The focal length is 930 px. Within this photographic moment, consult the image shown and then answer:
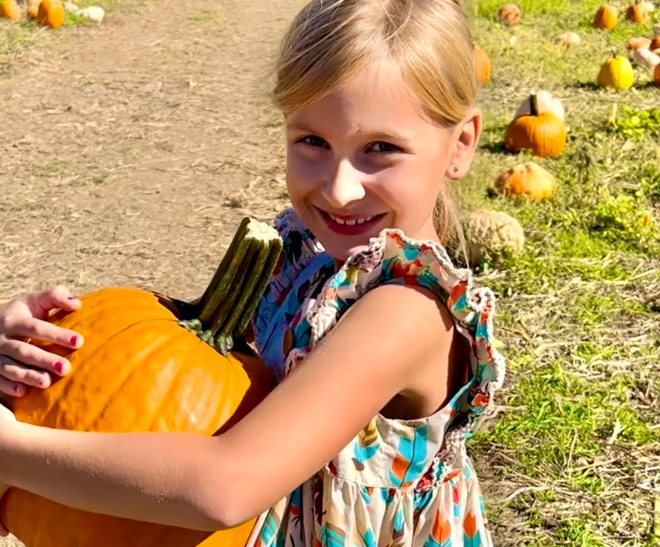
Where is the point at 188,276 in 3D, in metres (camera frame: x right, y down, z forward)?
(-0.84, 0.02, 5.52)

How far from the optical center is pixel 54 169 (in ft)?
22.2

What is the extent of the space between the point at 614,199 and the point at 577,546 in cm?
310

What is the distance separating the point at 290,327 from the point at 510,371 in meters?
2.39

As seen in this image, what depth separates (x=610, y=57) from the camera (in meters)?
9.07

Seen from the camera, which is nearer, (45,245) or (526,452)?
(526,452)

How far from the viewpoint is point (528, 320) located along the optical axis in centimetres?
484

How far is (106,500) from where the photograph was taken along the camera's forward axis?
1728 millimetres

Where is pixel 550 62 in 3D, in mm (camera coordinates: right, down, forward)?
(2142, -2051, 9022)

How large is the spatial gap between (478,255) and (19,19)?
21.4ft

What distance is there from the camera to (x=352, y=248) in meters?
2.22

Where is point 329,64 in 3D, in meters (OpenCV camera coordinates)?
(0.00, -0.47, 2.06)

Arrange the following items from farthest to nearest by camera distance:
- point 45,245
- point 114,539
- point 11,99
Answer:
point 11,99, point 45,245, point 114,539

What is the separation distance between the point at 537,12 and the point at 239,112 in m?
4.67

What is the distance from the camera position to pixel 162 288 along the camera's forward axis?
5414 millimetres

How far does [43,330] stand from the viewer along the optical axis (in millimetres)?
2021

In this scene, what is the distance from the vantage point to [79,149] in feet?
23.3

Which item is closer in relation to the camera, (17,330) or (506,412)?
(17,330)

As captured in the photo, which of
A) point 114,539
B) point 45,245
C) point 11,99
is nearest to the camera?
point 114,539

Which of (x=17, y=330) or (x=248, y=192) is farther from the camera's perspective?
(x=248, y=192)

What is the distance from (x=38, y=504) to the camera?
1998 millimetres

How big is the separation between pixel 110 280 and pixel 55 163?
178cm

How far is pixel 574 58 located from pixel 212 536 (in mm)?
8028
